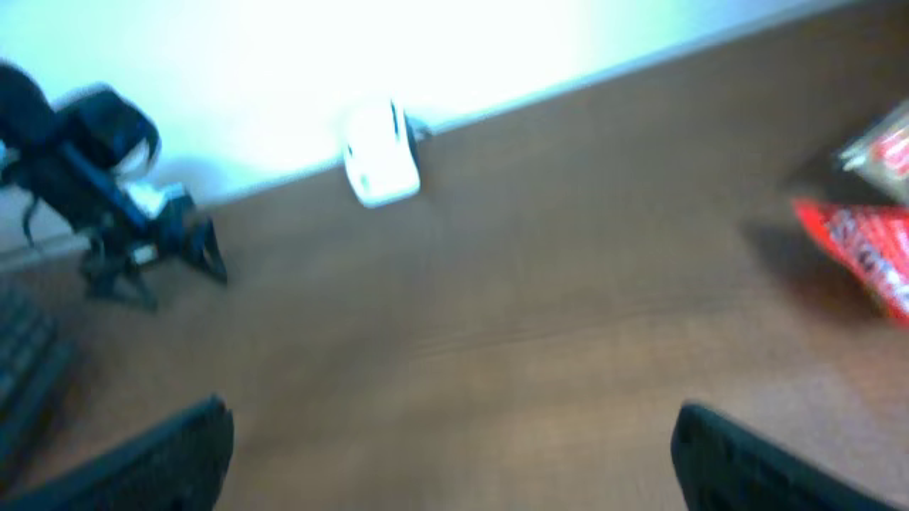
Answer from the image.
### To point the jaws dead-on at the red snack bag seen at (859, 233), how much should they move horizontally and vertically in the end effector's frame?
The sideways and vertical offset from the gripper's axis to the red snack bag seen at (859, 233) is 289 mm to the right and 50 mm down.

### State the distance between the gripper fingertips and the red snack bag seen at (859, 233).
About 374 mm from the red snack bag seen at (859, 233).

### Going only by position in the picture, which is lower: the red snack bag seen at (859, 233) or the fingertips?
The fingertips are lower in the picture.

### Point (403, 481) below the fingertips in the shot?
Yes.

